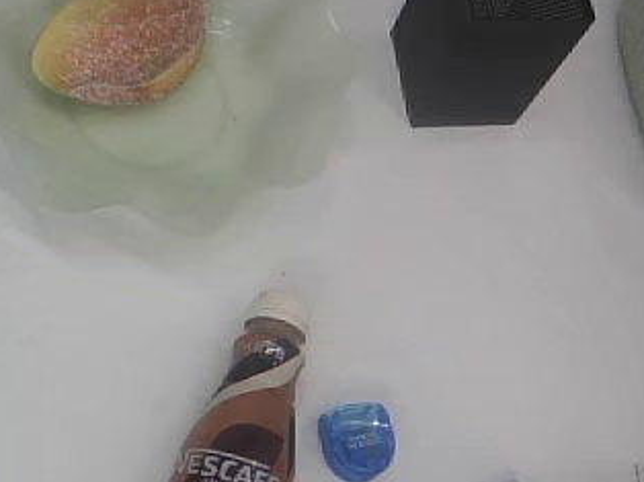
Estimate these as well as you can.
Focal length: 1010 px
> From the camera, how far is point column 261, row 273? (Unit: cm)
56.3 centimetres, roughly.
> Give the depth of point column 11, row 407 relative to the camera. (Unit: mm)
502 millimetres or so.
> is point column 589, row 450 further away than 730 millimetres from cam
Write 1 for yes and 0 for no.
0
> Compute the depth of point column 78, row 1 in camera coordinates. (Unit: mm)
The camera is 542 millimetres from point column 78, row 1.
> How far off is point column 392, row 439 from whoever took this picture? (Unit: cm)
I'd say 51.8 centimetres.
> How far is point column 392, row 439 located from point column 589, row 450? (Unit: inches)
Around 4.8 inches.
